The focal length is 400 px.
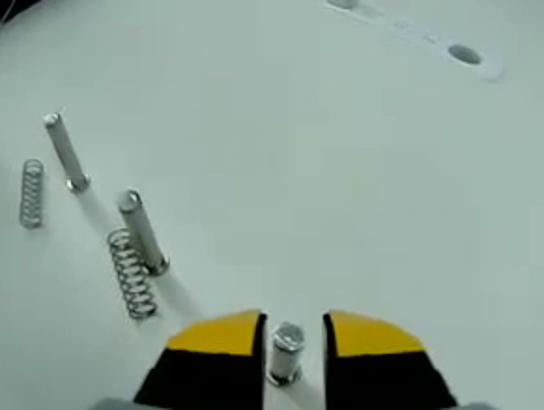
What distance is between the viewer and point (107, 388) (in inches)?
6.63

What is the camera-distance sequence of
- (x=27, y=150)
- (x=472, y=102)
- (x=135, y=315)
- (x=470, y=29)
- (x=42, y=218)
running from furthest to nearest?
(x=470, y=29)
(x=472, y=102)
(x=27, y=150)
(x=42, y=218)
(x=135, y=315)

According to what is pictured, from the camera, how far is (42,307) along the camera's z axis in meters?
0.19

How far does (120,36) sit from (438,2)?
1.412 ft

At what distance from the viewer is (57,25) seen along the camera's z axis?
40.6cm

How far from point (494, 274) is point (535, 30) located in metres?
0.45

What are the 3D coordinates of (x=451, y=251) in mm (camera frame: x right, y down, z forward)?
(107, 32, 222)

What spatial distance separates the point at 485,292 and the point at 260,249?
13.3cm

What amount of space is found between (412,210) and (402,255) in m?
0.04

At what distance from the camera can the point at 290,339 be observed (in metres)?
0.13

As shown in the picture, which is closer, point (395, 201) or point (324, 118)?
point (395, 201)

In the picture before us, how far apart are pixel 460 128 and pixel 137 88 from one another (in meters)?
0.28

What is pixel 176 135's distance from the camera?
0.923ft

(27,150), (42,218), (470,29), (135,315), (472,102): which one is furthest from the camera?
(470,29)

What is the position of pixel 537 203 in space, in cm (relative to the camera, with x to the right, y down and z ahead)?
(19.3, 0.7, 24.3)

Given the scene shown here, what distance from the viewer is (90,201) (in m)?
0.24

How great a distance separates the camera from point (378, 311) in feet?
0.66

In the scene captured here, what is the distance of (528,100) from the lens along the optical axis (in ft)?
1.06

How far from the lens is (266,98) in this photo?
0.31m

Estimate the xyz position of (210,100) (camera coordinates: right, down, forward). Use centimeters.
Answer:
(-5.1, -8.4, 30.9)

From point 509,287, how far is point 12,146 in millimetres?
369

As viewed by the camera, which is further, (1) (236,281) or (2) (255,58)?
(2) (255,58)

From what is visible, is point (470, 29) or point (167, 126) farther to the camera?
point (470, 29)
